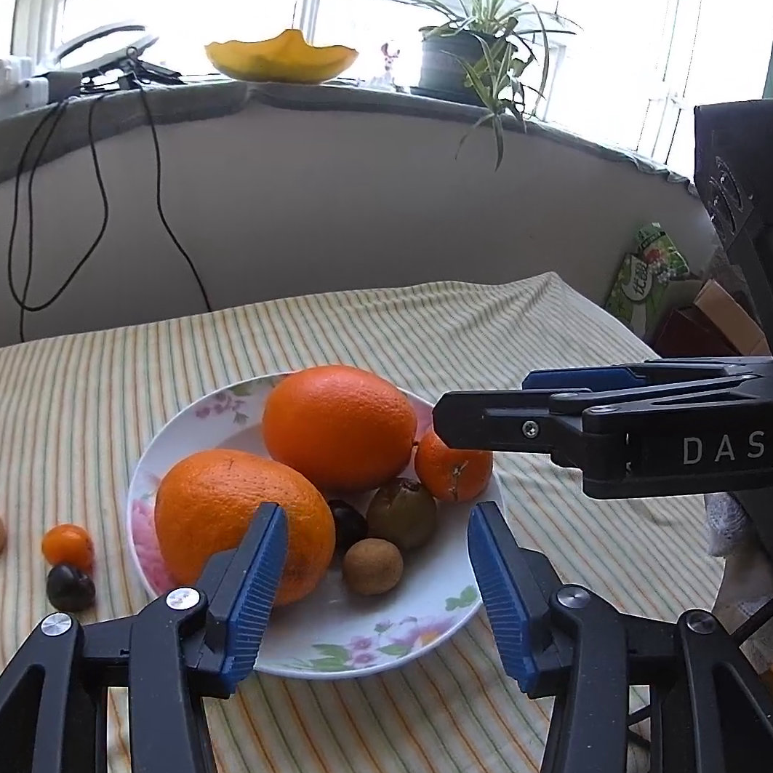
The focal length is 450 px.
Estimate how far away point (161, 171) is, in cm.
37.5
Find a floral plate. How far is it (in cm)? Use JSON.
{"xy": [387, 647], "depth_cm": 14.6}
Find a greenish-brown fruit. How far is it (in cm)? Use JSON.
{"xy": [401, 513], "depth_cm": 19.4}
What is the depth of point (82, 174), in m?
0.331
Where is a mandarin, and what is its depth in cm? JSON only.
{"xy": [452, 470], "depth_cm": 19.4}
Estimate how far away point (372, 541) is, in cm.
18.5
